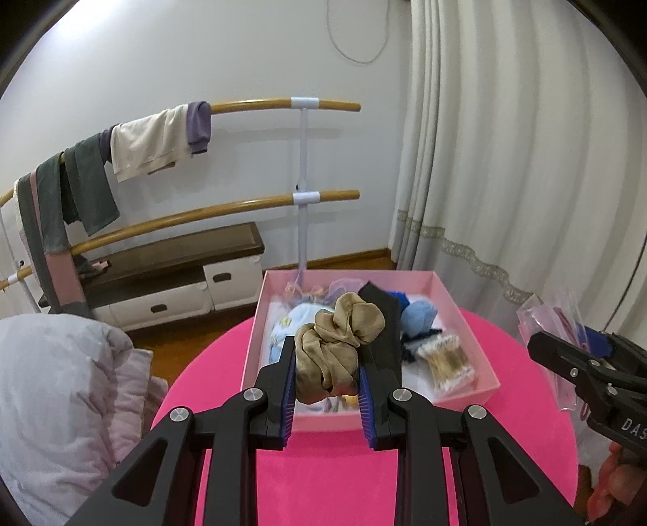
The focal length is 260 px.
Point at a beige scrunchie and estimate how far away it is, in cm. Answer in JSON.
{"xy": [326, 355], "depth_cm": 10.3}
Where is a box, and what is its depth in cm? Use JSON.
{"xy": [412, 282], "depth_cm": 42.4}
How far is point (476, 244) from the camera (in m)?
1.12
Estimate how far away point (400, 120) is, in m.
1.34
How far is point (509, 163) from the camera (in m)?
0.83
